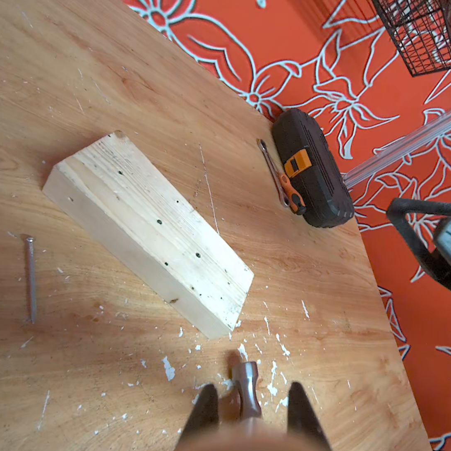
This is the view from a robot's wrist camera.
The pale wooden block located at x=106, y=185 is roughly 3.3 inches across.
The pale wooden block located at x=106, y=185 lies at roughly 9.3 inches from the camera.
